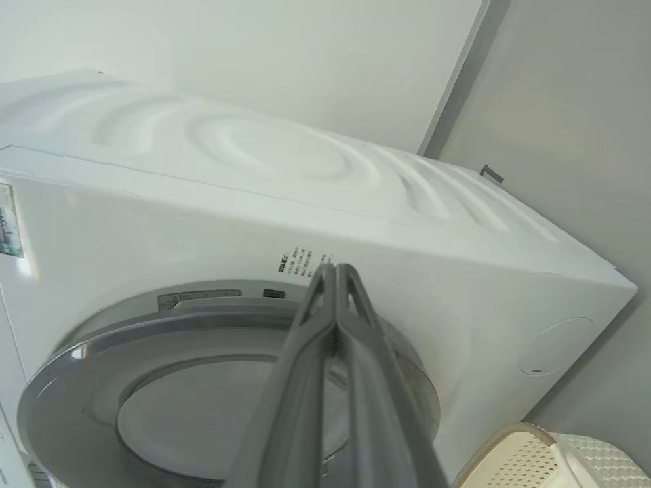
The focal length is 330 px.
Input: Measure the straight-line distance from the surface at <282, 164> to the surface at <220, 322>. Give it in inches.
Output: 6.9
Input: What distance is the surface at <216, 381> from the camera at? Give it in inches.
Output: 13.4
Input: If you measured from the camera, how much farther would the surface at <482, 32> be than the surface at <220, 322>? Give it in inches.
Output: 17.9
